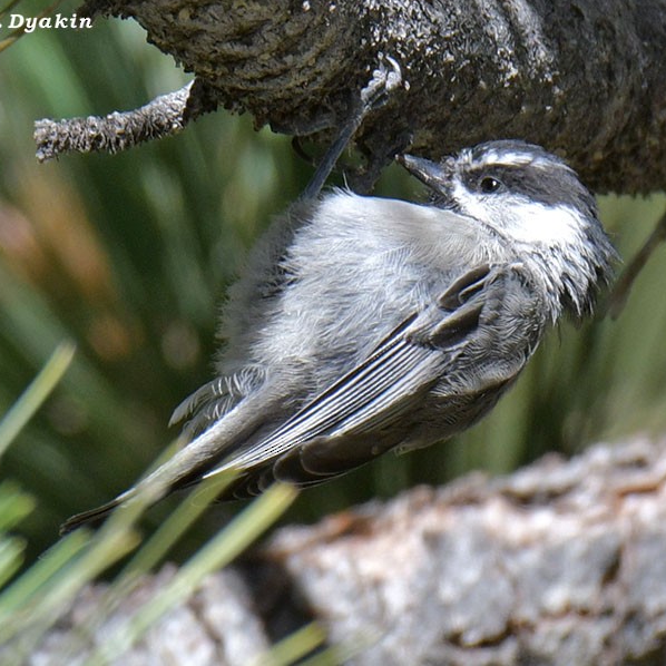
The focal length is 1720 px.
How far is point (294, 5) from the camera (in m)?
0.227
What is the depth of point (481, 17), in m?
0.248
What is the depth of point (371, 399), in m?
0.298
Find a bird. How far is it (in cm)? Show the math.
Position in the image: (388, 322)
Opposite edges: (62, 531), (584, 188)
Span in pixels = √((584 - 62)² + (531 - 188)²) = 625 px
Physical span ≈ 11.0 cm
Depth = focal length · physical span / span in pixels = 1720 · 11.0 / 625 = 30.3 cm
